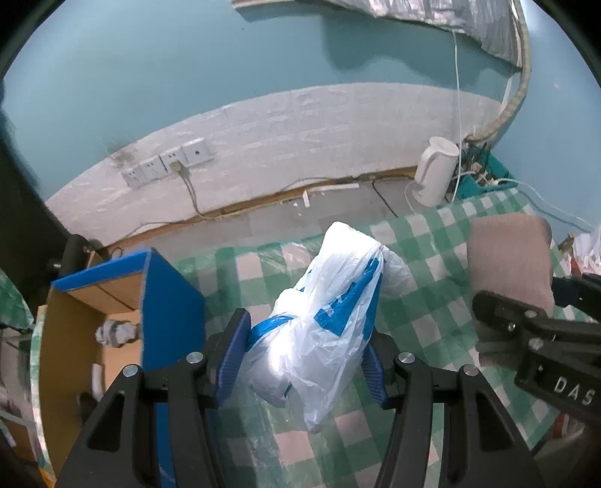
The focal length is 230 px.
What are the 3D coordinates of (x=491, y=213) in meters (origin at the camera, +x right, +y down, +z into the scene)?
(0.341, -0.070, 0.298)

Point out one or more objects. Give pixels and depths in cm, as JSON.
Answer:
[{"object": "white-and-blue plastic bag", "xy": [331, 319], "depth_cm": 8.6}, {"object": "checked tablecloth", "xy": [432, 263], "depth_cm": 27.3}, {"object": "open blue cardboard box", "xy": [169, 300], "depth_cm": 18.7}]

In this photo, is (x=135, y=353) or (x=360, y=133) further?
(x=360, y=133)

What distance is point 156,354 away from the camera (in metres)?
0.141

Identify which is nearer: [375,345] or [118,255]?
[375,345]

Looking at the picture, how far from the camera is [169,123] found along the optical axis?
0.533 m

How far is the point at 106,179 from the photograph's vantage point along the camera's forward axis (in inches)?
23.18

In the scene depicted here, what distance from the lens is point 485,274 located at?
10.7cm

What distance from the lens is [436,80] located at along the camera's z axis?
1.764 ft

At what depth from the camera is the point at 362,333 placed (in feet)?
0.281

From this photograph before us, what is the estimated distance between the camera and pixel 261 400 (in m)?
0.188

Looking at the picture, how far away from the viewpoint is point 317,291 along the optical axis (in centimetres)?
10.0

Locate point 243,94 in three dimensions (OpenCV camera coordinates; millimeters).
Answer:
(-156, -453, 531)

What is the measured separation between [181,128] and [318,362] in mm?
734

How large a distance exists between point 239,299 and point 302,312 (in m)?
0.170

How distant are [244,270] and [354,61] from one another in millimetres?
668

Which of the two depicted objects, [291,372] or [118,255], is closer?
[291,372]

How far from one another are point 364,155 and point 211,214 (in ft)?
2.093
